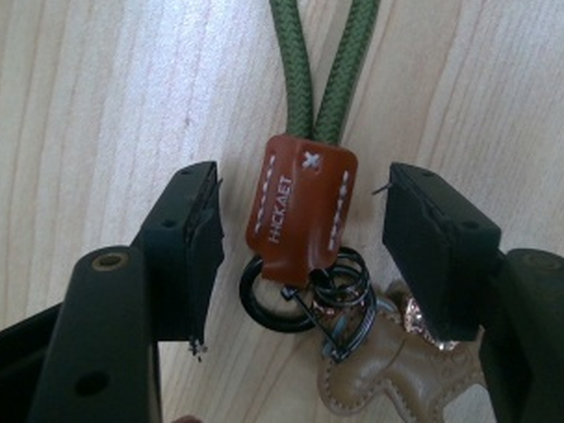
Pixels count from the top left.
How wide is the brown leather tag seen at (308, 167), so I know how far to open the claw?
Looks like 2.4 cm.
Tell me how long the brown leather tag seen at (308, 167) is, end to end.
around 3.9 cm
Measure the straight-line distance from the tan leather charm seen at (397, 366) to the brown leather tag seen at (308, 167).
The distance is about 6.2 cm.
